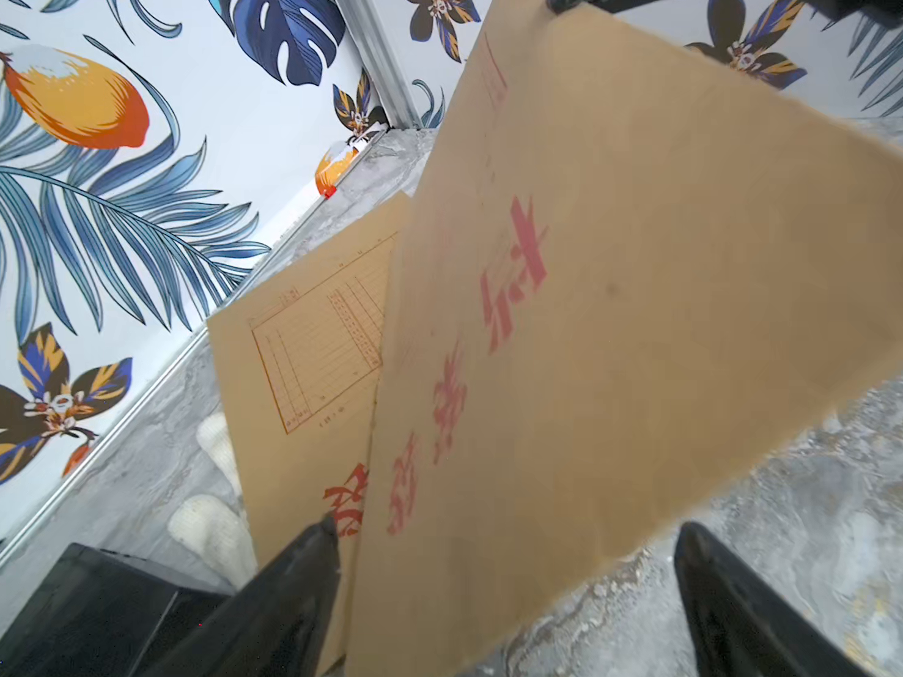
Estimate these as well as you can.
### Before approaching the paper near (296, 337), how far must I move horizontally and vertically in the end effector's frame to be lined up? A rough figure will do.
left by 18 centimeters / down by 9 centimeters

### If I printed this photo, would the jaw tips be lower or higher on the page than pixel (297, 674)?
higher

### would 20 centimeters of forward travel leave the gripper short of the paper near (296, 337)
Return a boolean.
true

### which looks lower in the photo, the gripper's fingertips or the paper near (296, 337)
the gripper's fingertips

